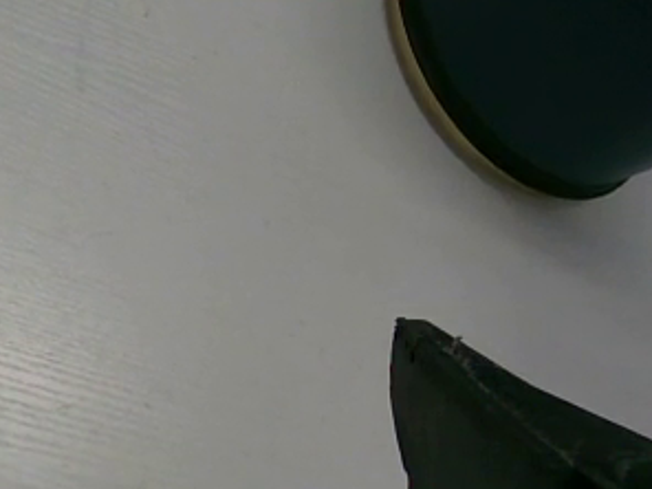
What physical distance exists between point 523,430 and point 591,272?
0.520 metres

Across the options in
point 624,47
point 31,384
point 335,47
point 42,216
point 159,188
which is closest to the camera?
point 31,384

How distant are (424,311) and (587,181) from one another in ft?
0.477

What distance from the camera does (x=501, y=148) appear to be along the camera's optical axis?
21.39 inches

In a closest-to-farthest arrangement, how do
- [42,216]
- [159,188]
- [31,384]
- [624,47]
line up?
[31,384], [42,216], [159,188], [624,47]

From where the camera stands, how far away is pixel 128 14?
44.1 centimetres

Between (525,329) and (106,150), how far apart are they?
0.912 ft

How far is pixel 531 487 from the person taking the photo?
9.3 cm

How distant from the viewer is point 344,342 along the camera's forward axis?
46.3 cm

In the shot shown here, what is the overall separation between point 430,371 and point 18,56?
1.088 ft

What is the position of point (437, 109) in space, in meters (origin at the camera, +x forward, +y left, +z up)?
(0.542, -0.065, 0.082)

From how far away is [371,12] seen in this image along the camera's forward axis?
1.792 ft

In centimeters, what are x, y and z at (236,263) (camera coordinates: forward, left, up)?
(43.7, 4.6, -0.9)

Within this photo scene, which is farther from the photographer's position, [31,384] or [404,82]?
[404,82]

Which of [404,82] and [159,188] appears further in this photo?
[404,82]

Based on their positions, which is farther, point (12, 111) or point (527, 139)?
point (527, 139)

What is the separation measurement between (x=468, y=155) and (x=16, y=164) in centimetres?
28.7

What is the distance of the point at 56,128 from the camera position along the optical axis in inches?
15.68

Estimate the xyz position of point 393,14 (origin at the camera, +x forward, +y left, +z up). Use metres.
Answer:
(0.550, -0.040, 0.143)

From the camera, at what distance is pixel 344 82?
0.517 m

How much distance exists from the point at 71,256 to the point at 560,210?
1.119ft

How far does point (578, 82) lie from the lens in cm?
48.8

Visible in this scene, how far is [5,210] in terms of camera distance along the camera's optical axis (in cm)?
37.3
